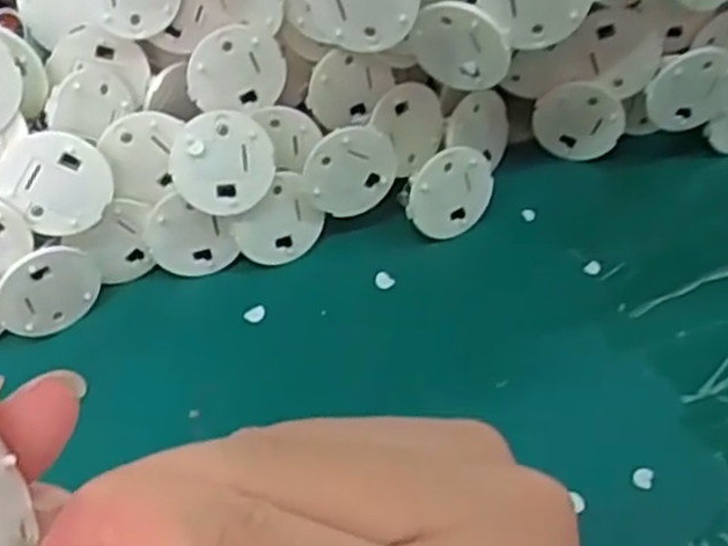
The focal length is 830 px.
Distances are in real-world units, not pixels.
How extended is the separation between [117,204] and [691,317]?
22.9 centimetres

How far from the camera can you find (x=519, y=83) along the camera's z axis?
36.9cm

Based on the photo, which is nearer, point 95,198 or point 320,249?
point 95,198

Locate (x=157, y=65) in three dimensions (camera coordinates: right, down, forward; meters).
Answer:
(-0.086, -0.087, 0.350)

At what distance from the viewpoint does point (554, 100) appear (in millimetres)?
363

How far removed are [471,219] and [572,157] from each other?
64 mm

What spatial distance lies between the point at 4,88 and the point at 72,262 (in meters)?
0.07

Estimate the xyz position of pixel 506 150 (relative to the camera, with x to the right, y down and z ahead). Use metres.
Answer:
(0.065, -0.056, 0.381)

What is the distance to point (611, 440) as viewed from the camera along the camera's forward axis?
0.29 m

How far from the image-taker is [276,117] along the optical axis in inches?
13.32

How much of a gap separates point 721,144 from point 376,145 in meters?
0.16

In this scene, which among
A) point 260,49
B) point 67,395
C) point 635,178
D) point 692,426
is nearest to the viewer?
point 67,395

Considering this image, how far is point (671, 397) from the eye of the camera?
30.5cm

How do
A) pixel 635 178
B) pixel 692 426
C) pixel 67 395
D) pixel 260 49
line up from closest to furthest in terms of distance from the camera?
pixel 67 395 → pixel 692 426 → pixel 260 49 → pixel 635 178

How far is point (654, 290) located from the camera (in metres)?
0.34

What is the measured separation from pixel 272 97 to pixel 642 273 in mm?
169

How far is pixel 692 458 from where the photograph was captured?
11.40 inches

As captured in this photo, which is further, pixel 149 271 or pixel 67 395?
pixel 149 271

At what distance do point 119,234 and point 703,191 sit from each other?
0.26m

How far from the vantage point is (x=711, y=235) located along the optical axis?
0.35 m

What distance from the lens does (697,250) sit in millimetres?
349

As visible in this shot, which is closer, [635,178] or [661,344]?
[661,344]

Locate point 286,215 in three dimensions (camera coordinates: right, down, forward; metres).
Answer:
(-0.031, -0.023, 0.338)
